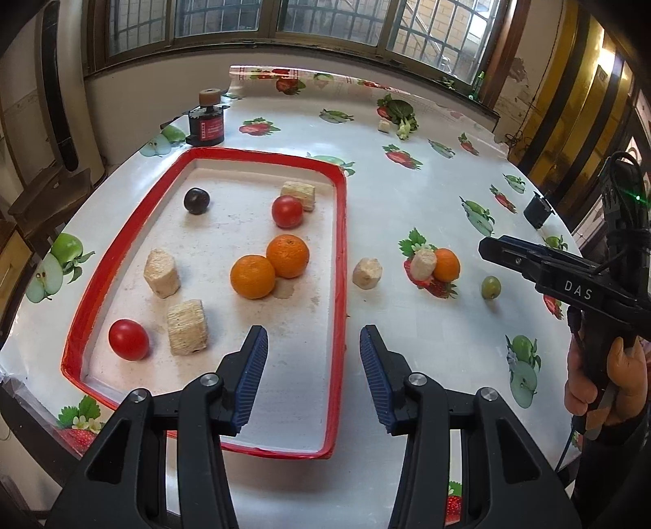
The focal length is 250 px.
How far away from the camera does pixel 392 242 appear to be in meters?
0.267

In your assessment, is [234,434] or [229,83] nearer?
[234,434]

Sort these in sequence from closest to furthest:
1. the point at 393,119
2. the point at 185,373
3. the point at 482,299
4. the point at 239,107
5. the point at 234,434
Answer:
the point at 234,434 < the point at 185,373 < the point at 482,299 < the point at 239,107 < the point at 393,119

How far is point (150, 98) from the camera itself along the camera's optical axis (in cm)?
107.2

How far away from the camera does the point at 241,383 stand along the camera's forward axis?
0.077 meters

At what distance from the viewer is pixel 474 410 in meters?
0.061

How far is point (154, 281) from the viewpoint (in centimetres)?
16.1

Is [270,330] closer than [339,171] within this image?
Yes

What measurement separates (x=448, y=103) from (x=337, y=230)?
4.532ft

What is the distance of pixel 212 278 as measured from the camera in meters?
0.203

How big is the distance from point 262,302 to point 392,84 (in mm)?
1374

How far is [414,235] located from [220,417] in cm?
27.8

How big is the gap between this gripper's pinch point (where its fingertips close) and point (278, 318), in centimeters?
6.8

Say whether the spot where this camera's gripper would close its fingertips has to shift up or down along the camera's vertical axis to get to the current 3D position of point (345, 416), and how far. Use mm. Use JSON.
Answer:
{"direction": "down", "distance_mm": 72}

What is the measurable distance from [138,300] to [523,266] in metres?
0.303

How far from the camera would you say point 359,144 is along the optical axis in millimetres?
411

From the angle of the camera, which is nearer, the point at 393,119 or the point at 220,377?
the point at 220,377

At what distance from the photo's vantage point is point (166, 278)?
16.8 cm

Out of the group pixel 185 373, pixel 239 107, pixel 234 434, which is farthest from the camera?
pixel 239 107

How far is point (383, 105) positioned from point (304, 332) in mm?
627

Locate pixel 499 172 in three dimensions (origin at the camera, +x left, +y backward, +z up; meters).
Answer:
(-0.535, -0.531, 0.271)

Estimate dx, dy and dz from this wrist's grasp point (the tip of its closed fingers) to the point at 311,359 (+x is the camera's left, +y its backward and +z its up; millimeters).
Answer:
(1, -47, -33)

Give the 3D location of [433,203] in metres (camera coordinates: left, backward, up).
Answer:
(-0.179, -0.334, 0.095)

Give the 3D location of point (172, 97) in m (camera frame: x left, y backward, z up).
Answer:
(0.865, -1.101, 1.043)

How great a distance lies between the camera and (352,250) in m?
0.250

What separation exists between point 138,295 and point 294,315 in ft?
0.456

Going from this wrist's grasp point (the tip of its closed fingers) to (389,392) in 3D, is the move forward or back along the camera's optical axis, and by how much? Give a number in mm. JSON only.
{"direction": "back", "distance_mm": 58}
